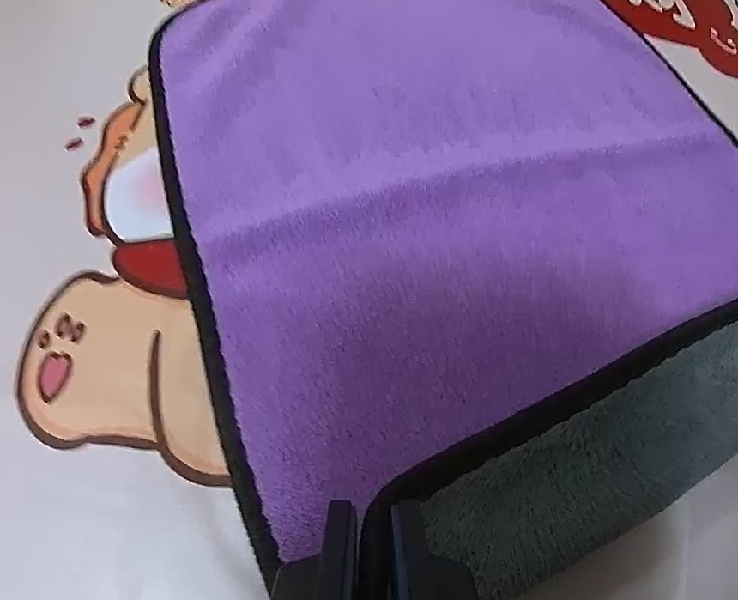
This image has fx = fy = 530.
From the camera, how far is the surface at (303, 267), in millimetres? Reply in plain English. 190 millimetres.
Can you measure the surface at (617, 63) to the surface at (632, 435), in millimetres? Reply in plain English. I get 225 millimetres.
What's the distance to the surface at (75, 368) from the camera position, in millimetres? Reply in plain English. Roughly 173 millimetres from the viewpoint.
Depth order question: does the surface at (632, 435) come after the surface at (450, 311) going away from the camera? No.
